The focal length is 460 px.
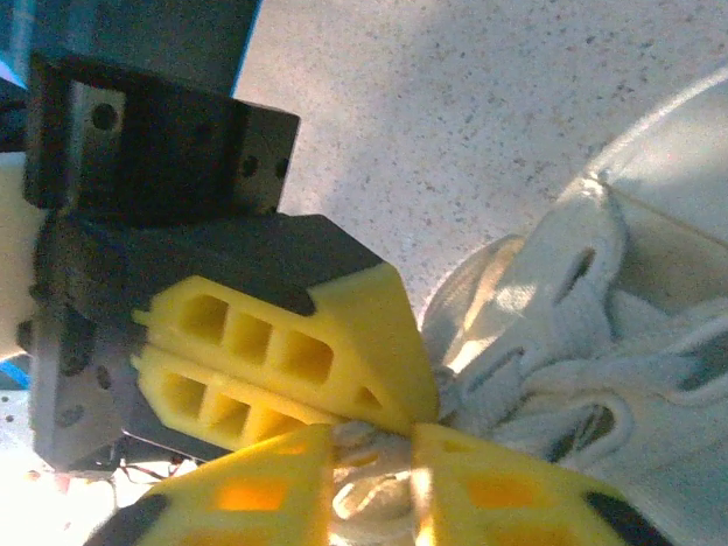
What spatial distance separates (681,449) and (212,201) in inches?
4.86

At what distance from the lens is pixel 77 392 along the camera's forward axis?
0.379 ft

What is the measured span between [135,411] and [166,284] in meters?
0.035

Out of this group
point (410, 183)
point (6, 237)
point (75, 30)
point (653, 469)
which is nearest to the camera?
point (653, 469)

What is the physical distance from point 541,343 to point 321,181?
269mm

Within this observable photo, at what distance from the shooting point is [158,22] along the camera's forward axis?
586 mm

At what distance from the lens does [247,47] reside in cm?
58.2

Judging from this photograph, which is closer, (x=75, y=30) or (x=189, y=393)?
(x=189, y=393)

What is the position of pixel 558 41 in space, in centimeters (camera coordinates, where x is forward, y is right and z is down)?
(18.9, 8.1, -9.7)

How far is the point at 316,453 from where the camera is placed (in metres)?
0.076

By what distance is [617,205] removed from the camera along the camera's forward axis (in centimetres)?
10.8

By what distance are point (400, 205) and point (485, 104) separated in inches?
2.82

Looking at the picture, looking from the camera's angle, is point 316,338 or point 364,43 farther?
point 364,43

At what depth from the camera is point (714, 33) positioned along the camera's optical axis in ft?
0.462

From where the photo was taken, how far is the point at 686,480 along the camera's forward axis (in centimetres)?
8.6

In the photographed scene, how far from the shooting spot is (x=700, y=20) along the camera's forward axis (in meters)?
0.145

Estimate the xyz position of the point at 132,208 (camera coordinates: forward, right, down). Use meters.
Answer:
(0.109, -0.056, -0.016)

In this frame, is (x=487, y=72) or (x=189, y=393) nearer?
(x=189, y=393)

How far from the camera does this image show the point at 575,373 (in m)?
0.096

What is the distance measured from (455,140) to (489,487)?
0.630 feet

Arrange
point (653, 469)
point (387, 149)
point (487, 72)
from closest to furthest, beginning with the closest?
point (653, 469) → point (487, 72) → point (387, 149)

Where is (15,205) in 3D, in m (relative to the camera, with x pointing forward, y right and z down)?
(0.109, -0.084, -0.016)

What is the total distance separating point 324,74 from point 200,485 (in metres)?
0.367
